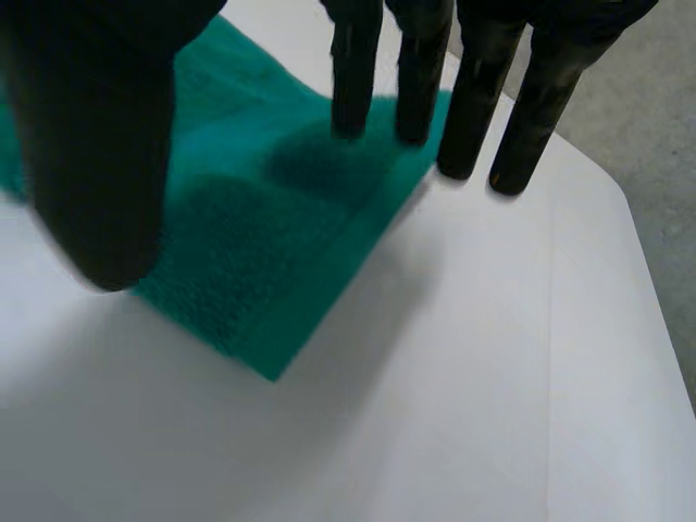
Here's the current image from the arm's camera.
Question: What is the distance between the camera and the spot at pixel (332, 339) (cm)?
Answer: 17.6 cm

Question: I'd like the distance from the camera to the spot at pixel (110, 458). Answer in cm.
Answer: 11.9 cm

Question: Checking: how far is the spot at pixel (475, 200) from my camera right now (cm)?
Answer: 30.7 cm

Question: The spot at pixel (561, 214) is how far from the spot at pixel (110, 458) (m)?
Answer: 0.376 m

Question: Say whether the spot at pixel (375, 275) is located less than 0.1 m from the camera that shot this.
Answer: no

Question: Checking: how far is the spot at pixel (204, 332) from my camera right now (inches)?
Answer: 6.1 in

